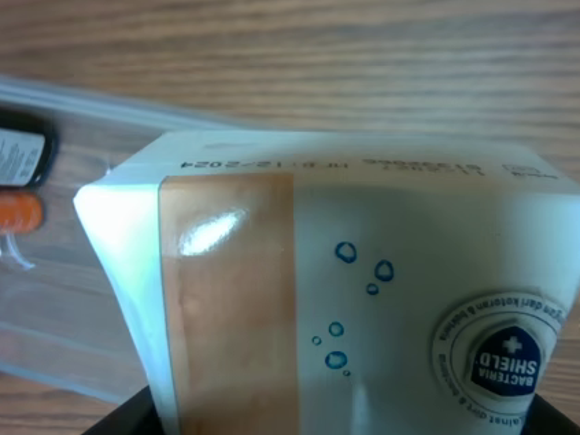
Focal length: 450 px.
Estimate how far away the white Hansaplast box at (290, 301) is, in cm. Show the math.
Actual span: about 7.0 cm
Opposite edges: (119, 301), (573, 301)
Span in pixels = 573 - 119 = 454 px
Distance = focal length * actual span / span in pixels = 450 * 7.0 / 454 = 6.9 cm
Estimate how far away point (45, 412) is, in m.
0.322
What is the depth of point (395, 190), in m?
0.062
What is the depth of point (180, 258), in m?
0.066
